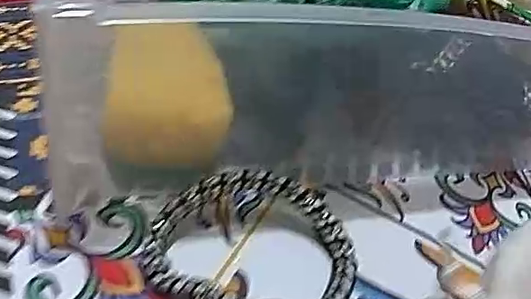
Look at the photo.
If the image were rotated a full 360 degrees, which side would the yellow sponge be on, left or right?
Left

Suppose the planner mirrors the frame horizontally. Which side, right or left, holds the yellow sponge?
Right

